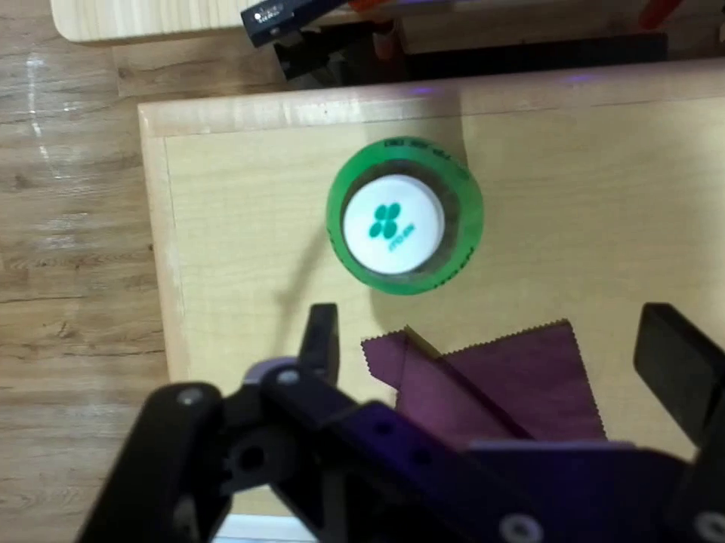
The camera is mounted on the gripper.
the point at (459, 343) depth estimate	38.3 cm
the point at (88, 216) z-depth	135.3 cm
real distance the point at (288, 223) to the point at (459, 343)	14.6 cm
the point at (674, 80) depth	33.6 cm
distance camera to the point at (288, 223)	39.2 cm
